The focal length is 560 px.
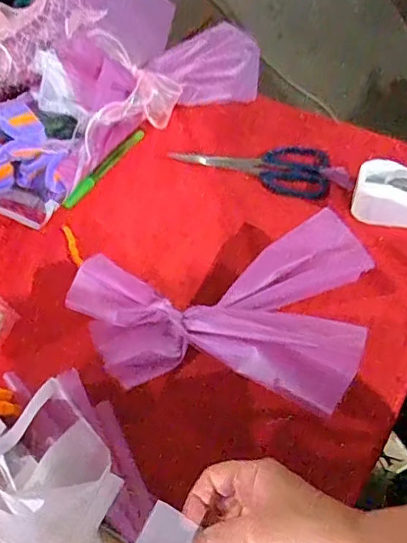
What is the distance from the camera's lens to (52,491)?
356 mm

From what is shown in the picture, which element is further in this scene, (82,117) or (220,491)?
(82,117)

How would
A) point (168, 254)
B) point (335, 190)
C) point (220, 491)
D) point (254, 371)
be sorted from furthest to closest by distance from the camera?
1. point (335, 190)
2. point (168, 254)
3. point (254, 371)
4. point (220, 491)

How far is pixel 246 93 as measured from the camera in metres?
0.758

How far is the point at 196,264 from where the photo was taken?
599mm

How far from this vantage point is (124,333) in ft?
1.691

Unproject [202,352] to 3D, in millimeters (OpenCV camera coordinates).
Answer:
(-1, 75, 504)

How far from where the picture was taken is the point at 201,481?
384 mm

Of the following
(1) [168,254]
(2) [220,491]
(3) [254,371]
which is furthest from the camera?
(1) [168,254]

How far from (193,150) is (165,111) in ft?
0.174

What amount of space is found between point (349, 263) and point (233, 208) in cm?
16.1

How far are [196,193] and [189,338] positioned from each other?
200 millimetres

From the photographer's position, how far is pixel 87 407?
0.443 meters

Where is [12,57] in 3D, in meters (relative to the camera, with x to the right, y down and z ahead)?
(-0.228, -0.249, 0.709)

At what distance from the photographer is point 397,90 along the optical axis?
1.808m

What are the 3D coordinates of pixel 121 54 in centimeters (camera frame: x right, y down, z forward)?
(-9.8, -25.0, 71.0)

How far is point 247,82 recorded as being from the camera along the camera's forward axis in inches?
29.69

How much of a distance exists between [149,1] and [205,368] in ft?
1.805

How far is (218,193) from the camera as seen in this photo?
0.646 meters

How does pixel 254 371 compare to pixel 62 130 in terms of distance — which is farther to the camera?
pixel 62 130

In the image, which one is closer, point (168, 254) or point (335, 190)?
point (168, 254)

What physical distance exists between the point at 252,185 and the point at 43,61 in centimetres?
25.6

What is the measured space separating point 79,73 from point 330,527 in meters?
0.521
